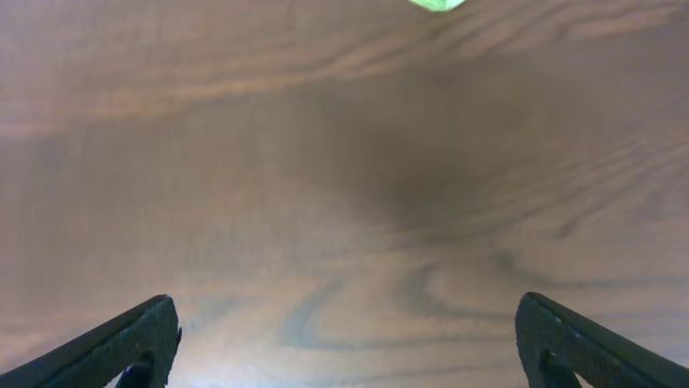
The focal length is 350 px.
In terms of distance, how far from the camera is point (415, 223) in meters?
0.279

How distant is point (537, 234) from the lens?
272 mm

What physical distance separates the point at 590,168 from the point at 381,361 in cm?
22.9

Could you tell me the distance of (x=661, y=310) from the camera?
251 millimetres

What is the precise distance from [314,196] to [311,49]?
5.81 inches

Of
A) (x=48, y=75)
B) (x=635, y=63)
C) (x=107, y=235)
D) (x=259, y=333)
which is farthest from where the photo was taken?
(x=48, y=75)

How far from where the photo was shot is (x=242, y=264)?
27.5 centimetres

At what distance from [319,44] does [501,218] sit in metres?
0.228

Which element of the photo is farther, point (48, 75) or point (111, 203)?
point (48, 75)

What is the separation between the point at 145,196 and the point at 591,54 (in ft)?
1.375

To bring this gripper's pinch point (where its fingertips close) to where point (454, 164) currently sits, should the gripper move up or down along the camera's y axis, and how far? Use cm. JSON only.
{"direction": "up", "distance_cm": 5.8}

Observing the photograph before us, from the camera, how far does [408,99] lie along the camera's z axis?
1.027 feet

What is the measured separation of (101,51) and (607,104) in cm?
47.8

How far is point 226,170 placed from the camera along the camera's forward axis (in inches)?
11.79

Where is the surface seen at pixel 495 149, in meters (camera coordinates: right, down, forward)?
(0.131, -0.037, 0.295)

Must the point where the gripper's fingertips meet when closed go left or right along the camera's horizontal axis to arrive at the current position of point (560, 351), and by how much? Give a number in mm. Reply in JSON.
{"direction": "right", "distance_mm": 49}

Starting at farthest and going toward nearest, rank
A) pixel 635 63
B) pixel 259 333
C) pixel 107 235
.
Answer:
pixel 635 63 → pixel 107 235 → pixel 259 333

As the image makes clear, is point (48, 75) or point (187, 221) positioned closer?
point (187, 221)

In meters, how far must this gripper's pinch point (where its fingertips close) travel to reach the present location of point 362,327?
0.175

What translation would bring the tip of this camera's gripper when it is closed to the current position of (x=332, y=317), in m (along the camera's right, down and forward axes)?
(-0.007, 0.058, 0.165)

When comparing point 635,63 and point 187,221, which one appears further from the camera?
point 635,63

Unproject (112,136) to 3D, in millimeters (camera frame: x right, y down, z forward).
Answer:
(-208, -51, 314)

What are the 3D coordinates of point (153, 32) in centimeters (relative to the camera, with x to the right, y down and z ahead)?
(-18.9, -16.0, 34.8)

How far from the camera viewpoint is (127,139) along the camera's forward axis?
312mm

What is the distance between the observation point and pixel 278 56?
1.091 feet

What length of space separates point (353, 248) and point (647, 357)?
8.63 inches

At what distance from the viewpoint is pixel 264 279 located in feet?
0.888
